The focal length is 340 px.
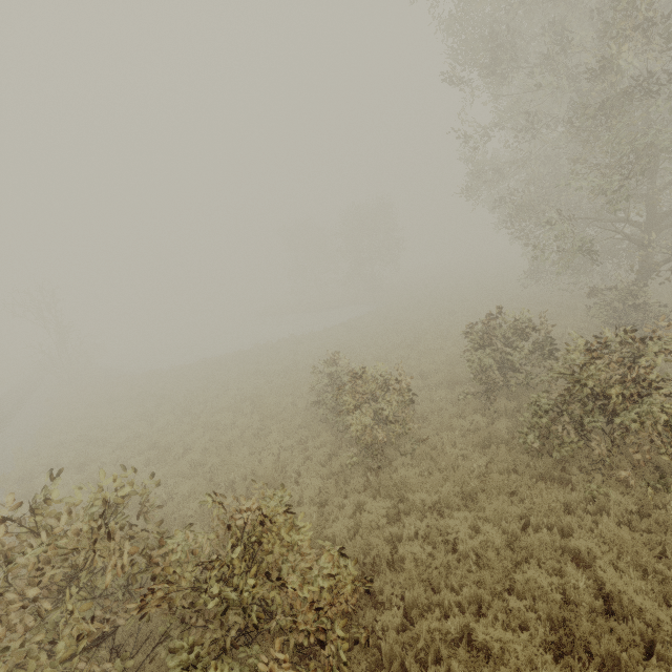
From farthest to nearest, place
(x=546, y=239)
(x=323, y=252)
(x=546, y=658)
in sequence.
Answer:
1. (x=323, y=252)
2. (x=546, y=239)
3. (x=546, y=658)

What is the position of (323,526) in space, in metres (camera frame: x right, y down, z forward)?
(-0.26, 4.17, 7.35)

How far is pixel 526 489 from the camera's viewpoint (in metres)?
7.05

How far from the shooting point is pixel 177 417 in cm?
1500

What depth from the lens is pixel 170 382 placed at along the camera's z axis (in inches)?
829

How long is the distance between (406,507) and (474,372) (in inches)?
179

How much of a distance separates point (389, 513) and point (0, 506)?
39.8ft

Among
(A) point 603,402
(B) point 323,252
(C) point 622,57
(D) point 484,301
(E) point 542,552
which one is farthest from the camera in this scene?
(B) point 323,252

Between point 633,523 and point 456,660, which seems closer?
point 456,660

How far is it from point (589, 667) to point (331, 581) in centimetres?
332

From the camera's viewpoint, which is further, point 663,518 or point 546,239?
point 546,239

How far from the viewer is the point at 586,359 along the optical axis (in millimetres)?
6477

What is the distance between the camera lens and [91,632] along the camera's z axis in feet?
12.7

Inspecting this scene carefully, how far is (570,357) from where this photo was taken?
22.1 feet

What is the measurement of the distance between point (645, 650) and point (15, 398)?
114 ft

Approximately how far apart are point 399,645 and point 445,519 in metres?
2.23

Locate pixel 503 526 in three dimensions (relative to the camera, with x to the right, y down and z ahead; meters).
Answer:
(3.10, 3.53, 6.23)

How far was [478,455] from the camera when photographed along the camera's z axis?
27.7 feet

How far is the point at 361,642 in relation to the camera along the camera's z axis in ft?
15.5

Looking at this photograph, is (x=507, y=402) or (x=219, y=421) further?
(x=219, y=421)

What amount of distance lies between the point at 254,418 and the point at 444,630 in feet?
31.1

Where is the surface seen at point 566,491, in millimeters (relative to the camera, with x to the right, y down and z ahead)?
(4630, 3132, 6750)

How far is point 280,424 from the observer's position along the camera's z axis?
11.9 meters
